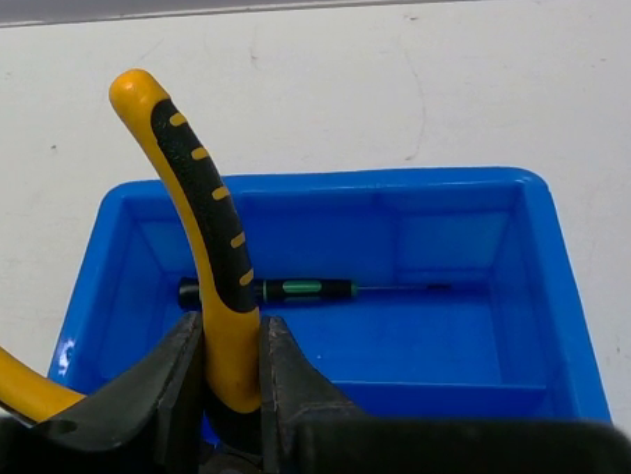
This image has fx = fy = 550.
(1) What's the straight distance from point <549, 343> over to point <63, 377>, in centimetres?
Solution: 18.5
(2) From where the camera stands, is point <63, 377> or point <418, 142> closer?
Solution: point <63, 377>
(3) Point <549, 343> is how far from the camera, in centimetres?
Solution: 21.1
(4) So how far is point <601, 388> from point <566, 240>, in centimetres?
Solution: 15.0
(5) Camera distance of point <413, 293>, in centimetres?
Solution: 30.6
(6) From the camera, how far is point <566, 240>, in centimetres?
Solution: 32.4
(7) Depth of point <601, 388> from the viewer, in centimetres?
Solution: 19.0
